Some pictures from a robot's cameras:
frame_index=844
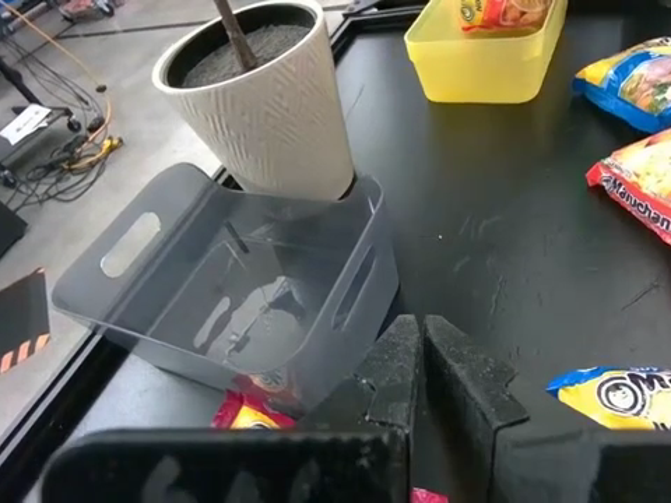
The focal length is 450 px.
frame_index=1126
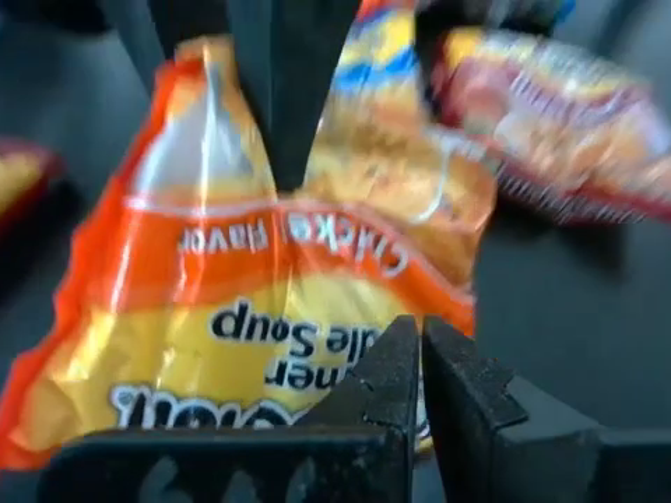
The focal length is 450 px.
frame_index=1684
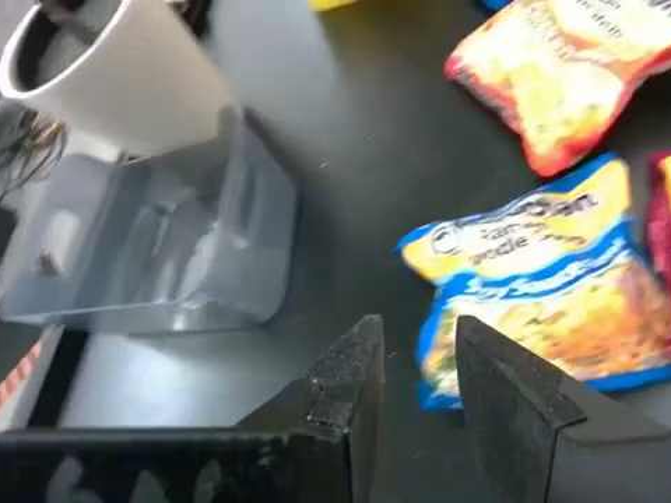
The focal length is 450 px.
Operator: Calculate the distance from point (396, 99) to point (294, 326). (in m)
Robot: 0.19
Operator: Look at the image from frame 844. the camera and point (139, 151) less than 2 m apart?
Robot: No
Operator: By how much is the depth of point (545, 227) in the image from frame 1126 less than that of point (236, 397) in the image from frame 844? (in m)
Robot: 0.04
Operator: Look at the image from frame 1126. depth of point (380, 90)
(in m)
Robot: 0.21
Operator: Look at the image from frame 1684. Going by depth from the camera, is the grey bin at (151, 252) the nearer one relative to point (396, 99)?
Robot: No
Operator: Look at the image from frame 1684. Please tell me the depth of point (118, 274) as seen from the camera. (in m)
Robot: 0.42
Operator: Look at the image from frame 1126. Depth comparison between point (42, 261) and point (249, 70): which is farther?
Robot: point (42, 261)
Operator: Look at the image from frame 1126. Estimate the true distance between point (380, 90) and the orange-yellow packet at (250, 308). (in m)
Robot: 0.14
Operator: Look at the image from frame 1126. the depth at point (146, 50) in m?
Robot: 0.11
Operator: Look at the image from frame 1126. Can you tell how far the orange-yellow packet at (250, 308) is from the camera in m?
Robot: 0.10
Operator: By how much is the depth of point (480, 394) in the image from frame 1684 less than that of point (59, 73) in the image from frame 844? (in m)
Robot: 3.61
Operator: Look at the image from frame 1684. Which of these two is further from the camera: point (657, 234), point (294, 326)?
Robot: point (294, 326)
